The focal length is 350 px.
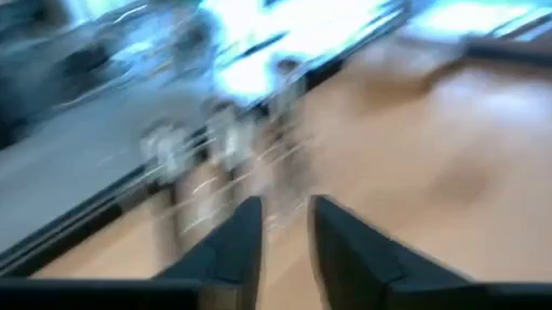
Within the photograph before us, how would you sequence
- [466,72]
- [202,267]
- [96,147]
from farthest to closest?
[96,147]
[466,72]
[202,267]

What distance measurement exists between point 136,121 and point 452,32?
2075 millimetres

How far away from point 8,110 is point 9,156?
31.3 centimetres

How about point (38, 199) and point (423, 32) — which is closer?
point (423, 32)

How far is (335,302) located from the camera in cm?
8.3

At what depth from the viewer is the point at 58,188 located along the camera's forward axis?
1795 millimetres

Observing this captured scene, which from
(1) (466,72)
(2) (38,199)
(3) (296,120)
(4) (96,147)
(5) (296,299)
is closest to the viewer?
(5) (296,299)

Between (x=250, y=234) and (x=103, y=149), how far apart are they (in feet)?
7.319

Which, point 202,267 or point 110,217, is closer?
point 202,267

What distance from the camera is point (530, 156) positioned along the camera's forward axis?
37.2 centimetres

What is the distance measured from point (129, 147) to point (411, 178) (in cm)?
193.1

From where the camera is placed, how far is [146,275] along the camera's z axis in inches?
12.57

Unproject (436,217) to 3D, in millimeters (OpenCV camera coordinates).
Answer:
(146, 57, 328)

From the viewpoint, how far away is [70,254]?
13.83 inches

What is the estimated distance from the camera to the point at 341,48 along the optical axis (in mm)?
599

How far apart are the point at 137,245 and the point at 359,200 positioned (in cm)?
22.9

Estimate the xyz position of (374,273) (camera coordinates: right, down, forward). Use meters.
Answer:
(0.017, 0.021, 0.063)

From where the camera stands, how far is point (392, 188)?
0.364 m

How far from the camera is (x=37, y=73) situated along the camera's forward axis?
2290 mm

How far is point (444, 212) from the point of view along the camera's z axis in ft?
1.086

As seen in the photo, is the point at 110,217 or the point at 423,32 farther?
the point at 423,32

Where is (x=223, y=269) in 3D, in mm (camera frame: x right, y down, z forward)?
(-10, 21, 62)

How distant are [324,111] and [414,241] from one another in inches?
9.27
